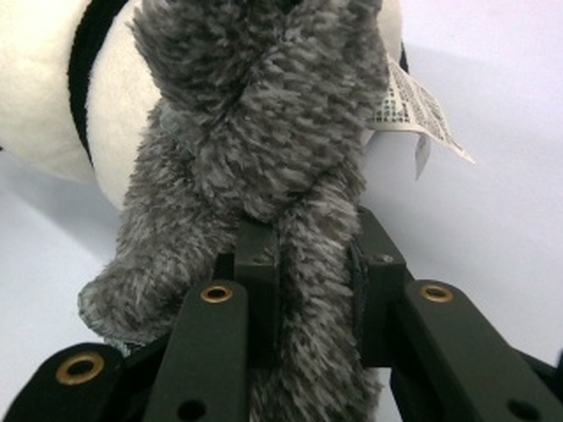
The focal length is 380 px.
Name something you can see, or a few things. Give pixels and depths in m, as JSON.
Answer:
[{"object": "grey cloth", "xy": [270, 132], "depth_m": 0.080}]

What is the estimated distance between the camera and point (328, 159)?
0.084 meters

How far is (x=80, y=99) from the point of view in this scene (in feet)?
0.544

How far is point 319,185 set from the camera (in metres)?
0.086

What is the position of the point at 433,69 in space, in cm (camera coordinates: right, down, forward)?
(9.8, -9.1, 24.7)

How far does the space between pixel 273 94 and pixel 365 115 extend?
2.1 cm

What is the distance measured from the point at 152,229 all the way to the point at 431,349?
6.8cm

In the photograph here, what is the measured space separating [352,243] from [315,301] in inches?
0.58

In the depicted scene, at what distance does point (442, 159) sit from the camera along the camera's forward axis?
217mm

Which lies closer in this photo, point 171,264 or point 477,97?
point 171,264

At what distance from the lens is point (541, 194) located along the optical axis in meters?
0.196

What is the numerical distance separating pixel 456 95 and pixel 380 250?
195 mm

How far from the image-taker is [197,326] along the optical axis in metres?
0.062

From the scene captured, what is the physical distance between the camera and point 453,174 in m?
0.211

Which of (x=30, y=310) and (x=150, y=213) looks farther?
(x=30, y=310)

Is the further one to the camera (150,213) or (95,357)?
(150,213)

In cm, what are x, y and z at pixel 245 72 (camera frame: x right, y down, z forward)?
(-0.8, -2.9, 8.1)

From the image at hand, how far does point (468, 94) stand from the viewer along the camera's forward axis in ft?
0.764
